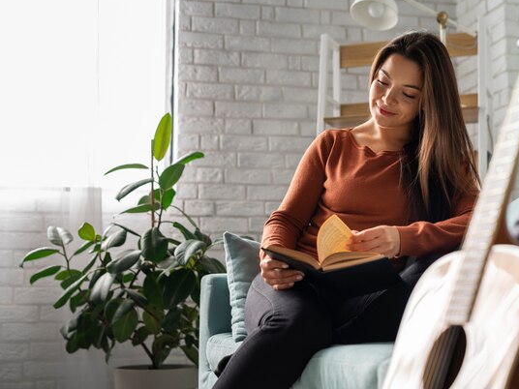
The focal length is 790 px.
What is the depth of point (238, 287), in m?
2.248
